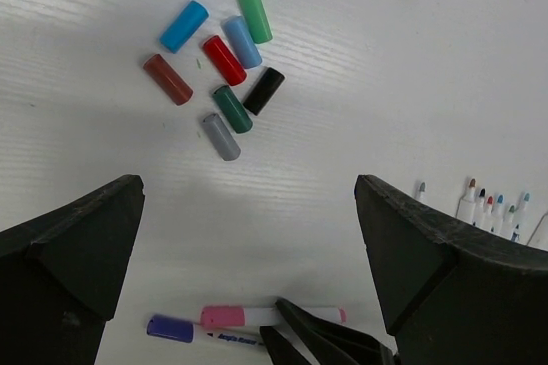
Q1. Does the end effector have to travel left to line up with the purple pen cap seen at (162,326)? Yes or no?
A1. yes

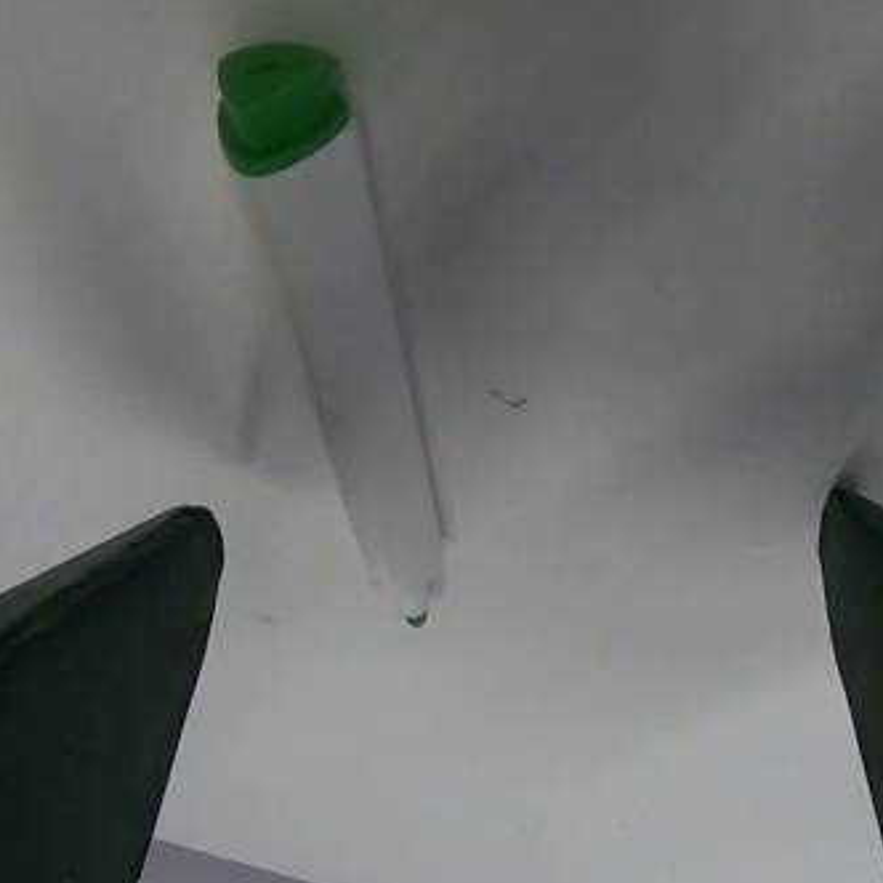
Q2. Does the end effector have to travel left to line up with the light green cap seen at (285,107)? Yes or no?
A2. yes

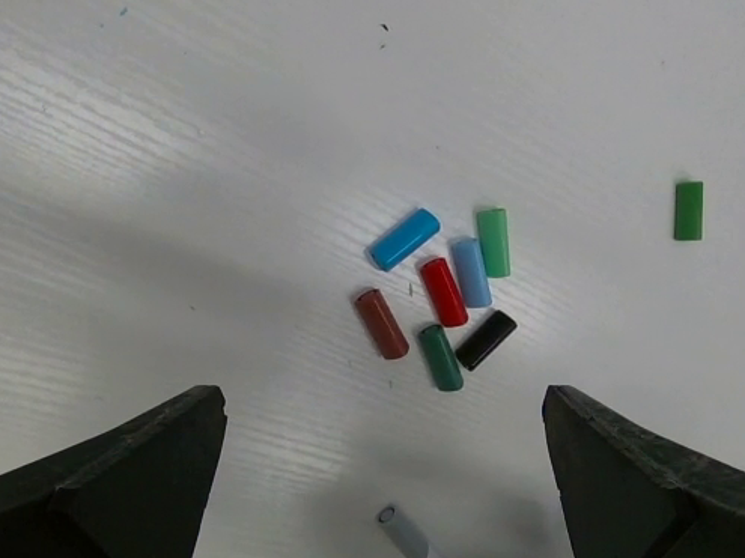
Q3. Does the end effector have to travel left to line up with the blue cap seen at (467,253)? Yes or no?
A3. no

